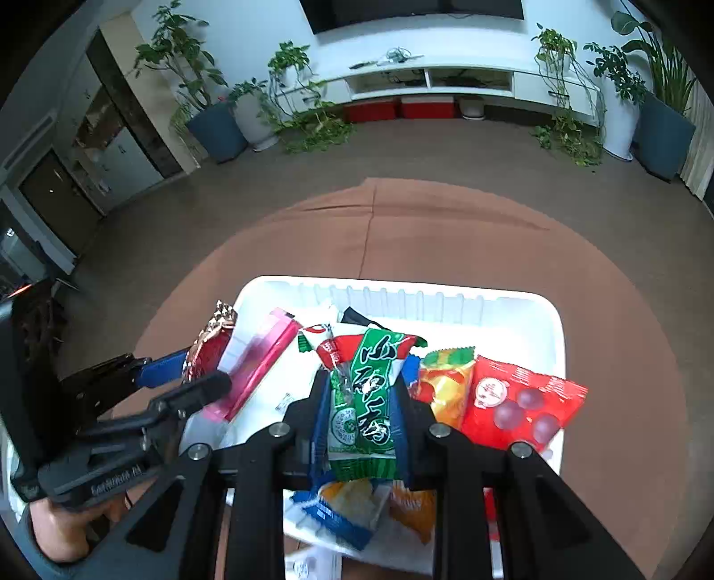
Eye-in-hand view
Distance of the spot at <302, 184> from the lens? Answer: about 1.31 m
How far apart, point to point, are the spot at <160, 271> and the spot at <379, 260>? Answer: about 1.66 m
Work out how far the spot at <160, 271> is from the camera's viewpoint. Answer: about 1.35 m
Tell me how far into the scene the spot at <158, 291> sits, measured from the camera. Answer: about 1.25 m
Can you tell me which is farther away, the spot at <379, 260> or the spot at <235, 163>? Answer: the spot at <235, 163>
